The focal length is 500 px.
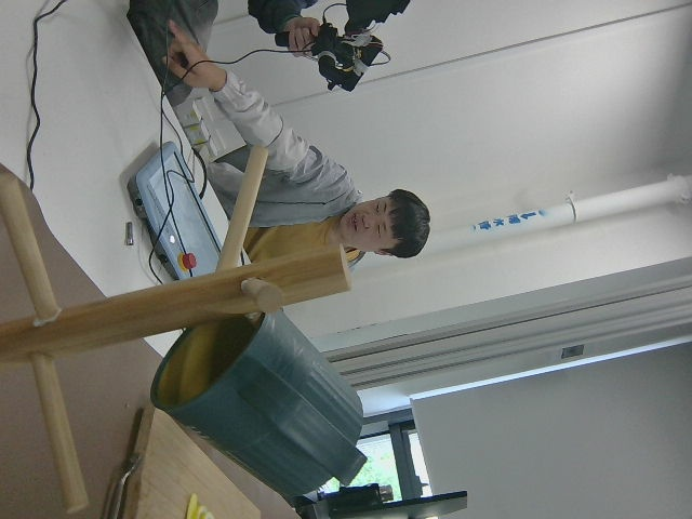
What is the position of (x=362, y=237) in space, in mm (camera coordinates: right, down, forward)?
(50, -78, 1554)

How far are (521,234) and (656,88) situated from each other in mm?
981

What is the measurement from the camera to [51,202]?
0.66 m

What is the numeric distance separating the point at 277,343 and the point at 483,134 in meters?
2.60

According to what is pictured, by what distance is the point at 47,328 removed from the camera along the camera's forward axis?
0.829 ft

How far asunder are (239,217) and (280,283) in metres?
0.06

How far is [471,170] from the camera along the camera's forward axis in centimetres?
277.3

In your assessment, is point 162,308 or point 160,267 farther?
point 160,267

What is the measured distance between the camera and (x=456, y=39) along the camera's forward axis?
234.0cm

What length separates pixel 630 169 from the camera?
2818 millimetres

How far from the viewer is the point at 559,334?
62.2 cm

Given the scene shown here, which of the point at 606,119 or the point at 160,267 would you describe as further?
the point at 606,119

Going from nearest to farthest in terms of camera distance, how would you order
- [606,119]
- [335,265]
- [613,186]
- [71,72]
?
[335,265] < [71,72] < [606,119] < [613,186]

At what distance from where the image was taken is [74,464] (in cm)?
23.2

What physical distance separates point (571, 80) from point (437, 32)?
0.74 metres

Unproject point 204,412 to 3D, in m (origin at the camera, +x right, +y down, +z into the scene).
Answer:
(-0.068, 0.072, 0.242)

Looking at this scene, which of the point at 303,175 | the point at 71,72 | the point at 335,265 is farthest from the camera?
the point at 303,175

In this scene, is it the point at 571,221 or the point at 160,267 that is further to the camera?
the point at 571,221

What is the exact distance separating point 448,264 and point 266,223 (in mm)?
1480

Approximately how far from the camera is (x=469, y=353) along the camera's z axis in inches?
24.58

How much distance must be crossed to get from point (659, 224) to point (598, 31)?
1.07m

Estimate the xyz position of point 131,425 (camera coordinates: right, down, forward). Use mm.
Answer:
(-230, 174, 537)

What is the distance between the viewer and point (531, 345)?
2.054 feet
